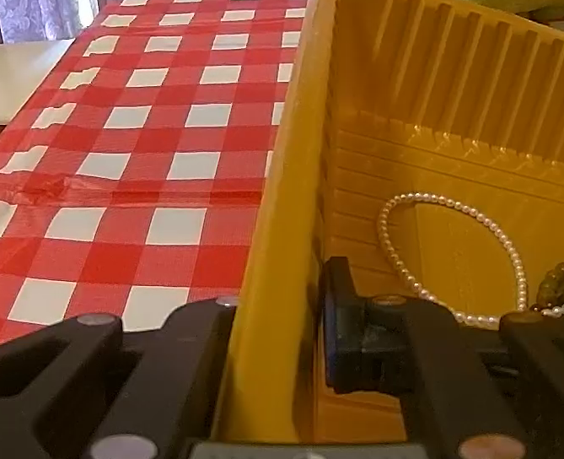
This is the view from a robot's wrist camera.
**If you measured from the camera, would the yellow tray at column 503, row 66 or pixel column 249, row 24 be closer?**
Pretty sure it's the yellow tray at column 503, row 66.

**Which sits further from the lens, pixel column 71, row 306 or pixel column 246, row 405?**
Pixel column 71, row 306 is the more distant one.

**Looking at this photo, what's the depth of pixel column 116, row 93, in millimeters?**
Depth: 428 mm.

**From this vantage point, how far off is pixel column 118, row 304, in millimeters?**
I'd say 279 mm.

